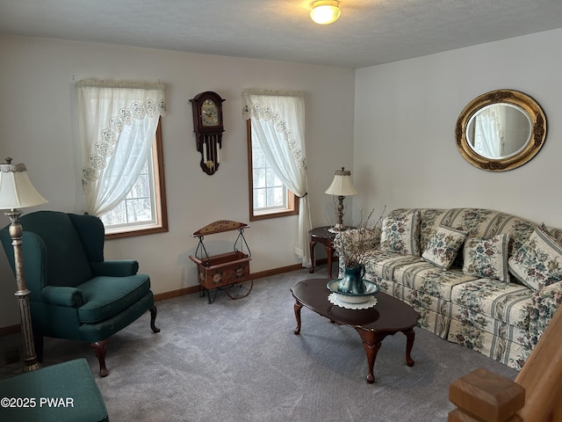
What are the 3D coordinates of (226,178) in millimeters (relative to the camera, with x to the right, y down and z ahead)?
(-604, -362, 4426)

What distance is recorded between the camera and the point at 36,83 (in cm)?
340

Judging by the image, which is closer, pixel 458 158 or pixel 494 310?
pixel 494 310

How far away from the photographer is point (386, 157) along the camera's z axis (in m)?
4.91

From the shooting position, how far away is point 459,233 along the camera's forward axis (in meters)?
3.67

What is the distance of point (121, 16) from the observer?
2.80m

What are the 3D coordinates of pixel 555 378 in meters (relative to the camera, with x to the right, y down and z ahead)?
(0.52, 0.32, 0.76)

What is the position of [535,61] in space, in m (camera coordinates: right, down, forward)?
(2.17, -1.27, 3.44)

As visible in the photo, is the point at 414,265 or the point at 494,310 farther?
the point at 414,265

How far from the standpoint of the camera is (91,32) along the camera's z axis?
3.21 meters

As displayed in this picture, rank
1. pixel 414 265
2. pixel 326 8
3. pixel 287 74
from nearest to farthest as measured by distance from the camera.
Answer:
pixel 326 8
pixel 414 265
pixel 287 74

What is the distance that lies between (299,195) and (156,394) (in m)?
2.80

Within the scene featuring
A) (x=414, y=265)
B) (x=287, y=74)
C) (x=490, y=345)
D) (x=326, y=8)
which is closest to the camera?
(x=326, y=8)

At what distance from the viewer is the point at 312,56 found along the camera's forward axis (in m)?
4.32

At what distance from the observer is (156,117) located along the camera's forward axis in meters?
3.90

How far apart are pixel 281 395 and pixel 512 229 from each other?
96.6 inches

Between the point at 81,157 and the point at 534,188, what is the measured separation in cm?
405

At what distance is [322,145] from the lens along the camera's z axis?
16.6ft

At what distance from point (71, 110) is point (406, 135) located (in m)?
3.47

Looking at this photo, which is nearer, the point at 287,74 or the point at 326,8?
the point at 326,8

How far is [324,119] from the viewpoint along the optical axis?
5.03m

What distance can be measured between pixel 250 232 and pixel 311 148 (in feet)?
4.23

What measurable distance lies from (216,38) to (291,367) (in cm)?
275
